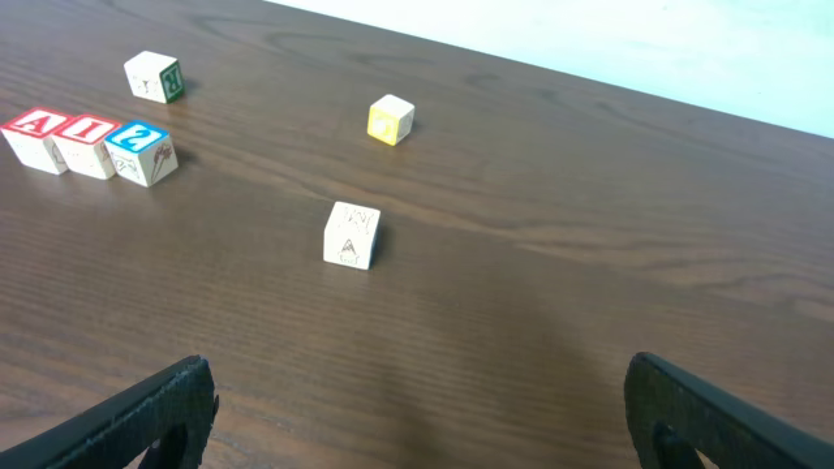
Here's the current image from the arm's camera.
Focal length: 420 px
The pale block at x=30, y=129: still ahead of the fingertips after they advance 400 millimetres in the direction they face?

nope

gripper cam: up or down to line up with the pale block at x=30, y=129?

up

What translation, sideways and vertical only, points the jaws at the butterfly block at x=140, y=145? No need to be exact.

187 millimetres left, then 7 millimetres up

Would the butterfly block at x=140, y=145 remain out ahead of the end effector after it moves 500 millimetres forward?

nope

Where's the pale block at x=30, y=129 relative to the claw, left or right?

left

